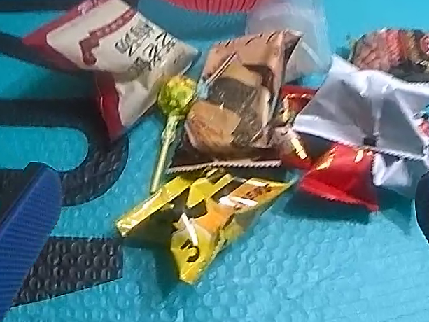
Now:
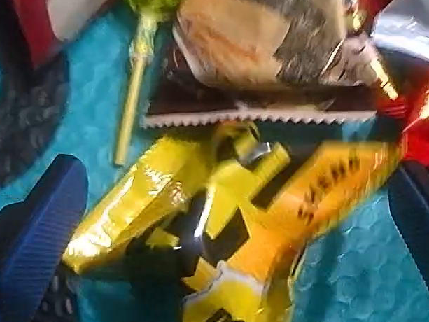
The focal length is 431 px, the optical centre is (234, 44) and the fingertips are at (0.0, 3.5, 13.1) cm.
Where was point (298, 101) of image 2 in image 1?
[242, 156]
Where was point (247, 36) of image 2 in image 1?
[220, 125]
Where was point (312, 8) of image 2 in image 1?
[252, 110]
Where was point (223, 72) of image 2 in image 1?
[205, 143]
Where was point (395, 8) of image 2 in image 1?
[307, 109]
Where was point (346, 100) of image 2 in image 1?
[266, 155]
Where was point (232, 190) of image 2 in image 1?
[202, 190]
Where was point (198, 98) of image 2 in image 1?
[196, 158]
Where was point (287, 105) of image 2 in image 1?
[237, 159]
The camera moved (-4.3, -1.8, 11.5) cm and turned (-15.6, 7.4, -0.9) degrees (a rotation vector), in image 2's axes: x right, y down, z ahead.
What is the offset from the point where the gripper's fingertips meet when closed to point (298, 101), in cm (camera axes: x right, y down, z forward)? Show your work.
Match in image 1: (242, 156)
Lens distortion: small
Corrected for the turn = (242, 156) rotated by (15.6, -7.4, 0.9) degrees = (186, 36)
Disparity in x = 186 − 298 = -112 px
Pixels from centre = 186 − 234 = -48 px
Depth = (focal length × move right − pixels from centre × move ahead) / disparity = (431 × (-4.3) − (-48) × 11.5) / (-112) = (-1853.3 − (-552)) / (-112) = -1301.3 / (-112) = 11.6 cm
Right of the camera = (x − centre x) × depth / focal length = (298 − 234) × 11.6 / 431 = 1.7 cm
Down from the camera = (y − centre y) × depth / focal length = (101 − 44) × 11.6 / 431 = 1.5 cm
From the fingertips = (right, down, depth) − fingertips = (1.7, 1.5, 11.6) − (0.0, 3.5, 13.1) = (1.7, -2.0, -1.5) cm
Between the fingers? no
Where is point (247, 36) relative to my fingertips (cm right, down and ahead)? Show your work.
Match in image 1: (220, 125)
Lens distortion: small
Corrected for the turn = (220, 125) rotated by (15.6, -7.4, 0.9) degrees = (164, 6)
Disparity in x = 164 − 247 = -83 px
Pixels from centre = 164 − 234 = -70 px
Depth = (focal length × move right − pixels from centre × move ahead) / disparity = (431 × (-4.3) − (-70) × 11.5) / (-83) = (-1853.3 − (-805)) / (-83) = -1048.3 / (-83) = 12.6 cm
Right of the camera = (x − centre x) × depth / focal length = (247 − 234) × 12.6 / 431 = 0.4 cm
Down from the camera = (y − centre y) × depth / focal length = (36 − 44) × 12.6 / 431 = -0.2 cm
From the fingertips = (right, down, depth) − fingertips = (0.4, -0.2, 12.6) − (0.0, 3.5, 13.1) = (0.4, -3.7, -0.5) cm
Between the fingers? no
